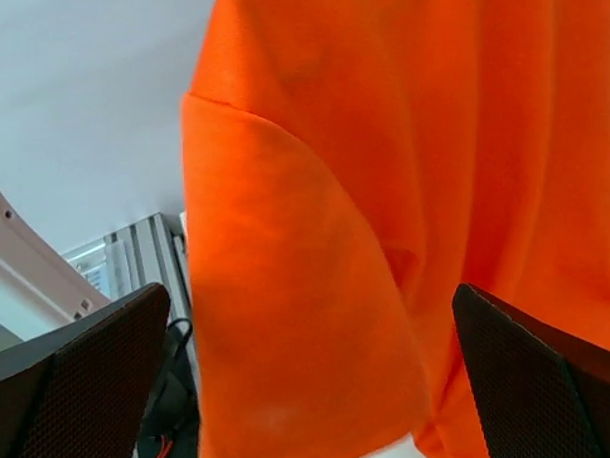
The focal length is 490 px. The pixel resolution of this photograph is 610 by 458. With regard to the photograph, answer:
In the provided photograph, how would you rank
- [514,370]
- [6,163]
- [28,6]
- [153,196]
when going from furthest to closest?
1. [153,196]
2. [6,163]
3. [28,6]
4. [514,370]

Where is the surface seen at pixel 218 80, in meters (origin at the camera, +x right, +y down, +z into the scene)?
(-0.025, -0.043, 0.144)

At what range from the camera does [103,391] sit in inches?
4.33

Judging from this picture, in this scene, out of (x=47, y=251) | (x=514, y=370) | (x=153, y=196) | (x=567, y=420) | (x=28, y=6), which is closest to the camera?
(x=567, y=420)

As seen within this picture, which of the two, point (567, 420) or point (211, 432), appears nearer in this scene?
point (567, 420)

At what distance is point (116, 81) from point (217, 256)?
519 mm

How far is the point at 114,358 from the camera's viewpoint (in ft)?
0.38

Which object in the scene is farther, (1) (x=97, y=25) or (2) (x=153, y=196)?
(2) (x=153, y=196)

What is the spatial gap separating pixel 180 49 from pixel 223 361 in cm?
52.5

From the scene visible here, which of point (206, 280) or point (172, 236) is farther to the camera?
point (172, 236)

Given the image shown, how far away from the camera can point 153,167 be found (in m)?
0.68

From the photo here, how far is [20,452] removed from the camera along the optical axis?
0.262ft

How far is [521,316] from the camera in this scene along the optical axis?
11.6cm

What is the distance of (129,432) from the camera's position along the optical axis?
0.12 m

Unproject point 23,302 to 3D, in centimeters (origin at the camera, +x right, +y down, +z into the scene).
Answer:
(-18.0, 4.7, 31.6)

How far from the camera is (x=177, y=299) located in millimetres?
620

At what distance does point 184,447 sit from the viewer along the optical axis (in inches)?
18.93

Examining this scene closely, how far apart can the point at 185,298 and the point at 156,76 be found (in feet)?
0.90

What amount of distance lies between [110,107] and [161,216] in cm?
18.6

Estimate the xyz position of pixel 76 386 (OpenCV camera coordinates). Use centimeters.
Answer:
(-4.5, 3.1, 9.8)

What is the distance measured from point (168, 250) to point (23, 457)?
2.032 feet

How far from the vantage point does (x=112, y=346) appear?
114 millimetres

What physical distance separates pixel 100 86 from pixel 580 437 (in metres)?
0.61
